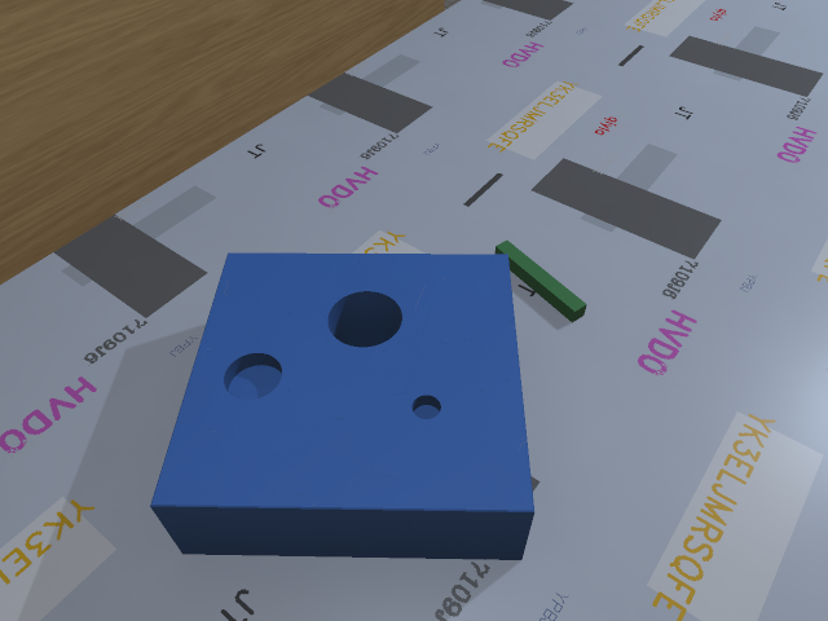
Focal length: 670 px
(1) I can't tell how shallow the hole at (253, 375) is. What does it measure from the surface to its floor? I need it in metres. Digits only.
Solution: 0.009
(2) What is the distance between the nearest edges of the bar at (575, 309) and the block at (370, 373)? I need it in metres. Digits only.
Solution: 0.026
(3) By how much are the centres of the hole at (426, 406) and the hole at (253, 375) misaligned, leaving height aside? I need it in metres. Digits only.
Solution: 0.074
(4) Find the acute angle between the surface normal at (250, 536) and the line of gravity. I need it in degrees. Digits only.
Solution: 90
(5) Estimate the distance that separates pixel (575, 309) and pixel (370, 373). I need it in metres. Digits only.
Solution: 0.126
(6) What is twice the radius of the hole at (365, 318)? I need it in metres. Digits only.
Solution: 0.033
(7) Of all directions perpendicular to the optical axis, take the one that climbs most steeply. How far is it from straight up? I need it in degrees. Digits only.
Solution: 48
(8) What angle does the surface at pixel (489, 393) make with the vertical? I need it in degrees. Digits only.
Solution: 90
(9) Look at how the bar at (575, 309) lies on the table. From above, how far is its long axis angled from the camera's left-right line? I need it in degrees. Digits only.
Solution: 54
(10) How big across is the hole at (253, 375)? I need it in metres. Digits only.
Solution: 0.024
